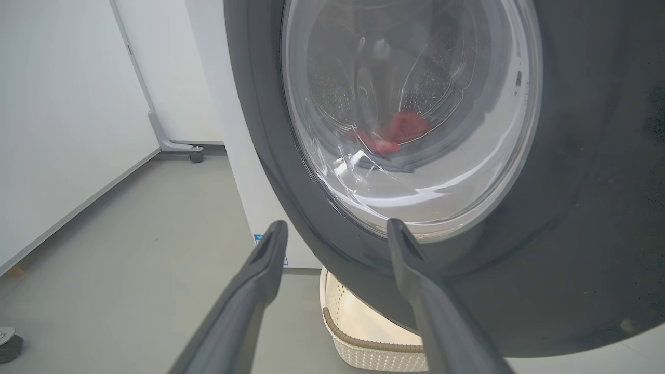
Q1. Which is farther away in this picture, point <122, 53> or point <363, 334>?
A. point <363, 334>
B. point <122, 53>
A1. B. point <122, 53>

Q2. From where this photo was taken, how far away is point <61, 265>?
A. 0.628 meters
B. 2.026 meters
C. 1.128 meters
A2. A. 0.628 meters

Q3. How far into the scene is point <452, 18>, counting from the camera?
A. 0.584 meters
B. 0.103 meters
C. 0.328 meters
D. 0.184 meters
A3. C. 0.328 meters

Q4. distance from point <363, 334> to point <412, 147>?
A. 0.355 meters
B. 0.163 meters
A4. A. 0.355 meters

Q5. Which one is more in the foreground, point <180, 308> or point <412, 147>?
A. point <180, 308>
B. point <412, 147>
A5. B. point <412, 147>

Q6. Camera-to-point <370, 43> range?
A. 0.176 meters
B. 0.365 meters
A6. B. 0.365 meters

